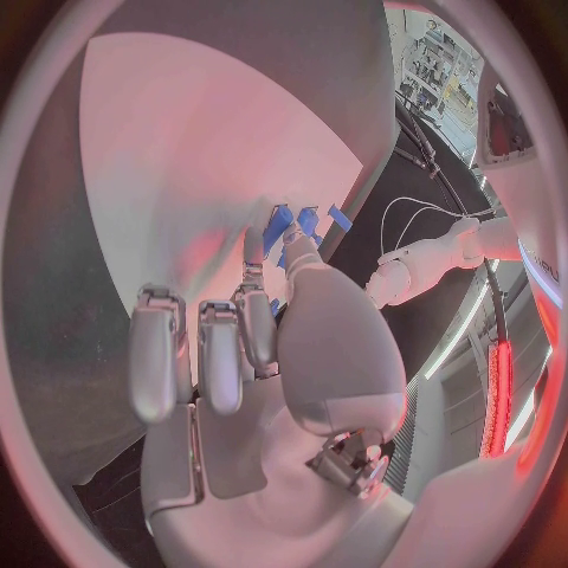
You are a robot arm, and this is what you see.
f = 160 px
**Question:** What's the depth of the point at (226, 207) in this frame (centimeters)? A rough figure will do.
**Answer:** 10

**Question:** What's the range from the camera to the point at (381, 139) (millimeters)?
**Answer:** 277

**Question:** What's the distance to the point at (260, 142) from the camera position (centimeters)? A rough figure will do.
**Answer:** 9

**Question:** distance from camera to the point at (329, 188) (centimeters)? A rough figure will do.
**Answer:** 22

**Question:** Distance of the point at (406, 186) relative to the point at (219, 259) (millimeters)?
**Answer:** 810

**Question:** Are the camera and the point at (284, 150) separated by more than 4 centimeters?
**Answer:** yes

